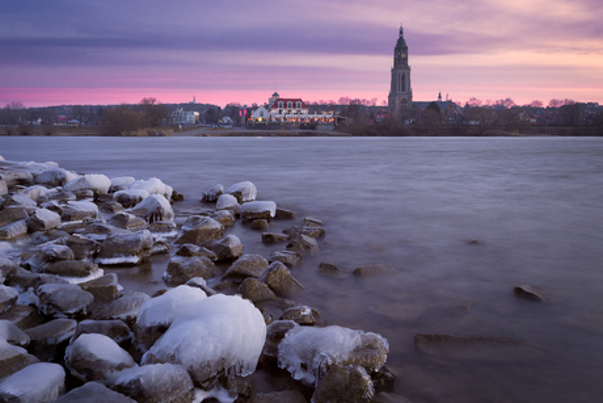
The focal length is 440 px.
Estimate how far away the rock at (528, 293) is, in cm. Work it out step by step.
Endpoints: (513, 289), (544, 298)
Physical size ≈ 29.4 cm
Size in pixels = √((544 − 513)² + (298 − 289)²) = 32 px
Depth = focal length × physical size ÷ size in pixels = 440 × 29.4 ÷ 32 = 404.2 cm
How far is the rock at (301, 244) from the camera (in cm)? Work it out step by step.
Endpoints: (288, 241), (319, 252)
Physical size ≈ 39.8 cm
Size in pixels = √((319 − 288)² + (252 − 241)²) = 33 px
Depth = focal length × physical size ÷ size in pixels = 440 × 39.8 ÷ 33 = 530.7 cm
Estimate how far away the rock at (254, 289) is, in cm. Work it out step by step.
Endpoints: (243, 279), (274, 298)
Physical size ≈ 30.4 cm
Size in pixels = √((274 − 243)² + (298 − 279)²) = 36 px
Depth = focal length × physical size ÷ size in pixels = 440 × 30.4 ÷ 36 = 371.6 cm
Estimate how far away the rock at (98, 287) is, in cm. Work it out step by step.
Endpoints: (82, 288), (116, 275)
Physical size ≈ 30.8 cm
Size in pixels = √((116 − 82)² + (288 − 275)²) = 36 px
Depth = focal length × physical size ÷ size in pixels = 440 × 30.8 ÷ 36 = 376.4 cm
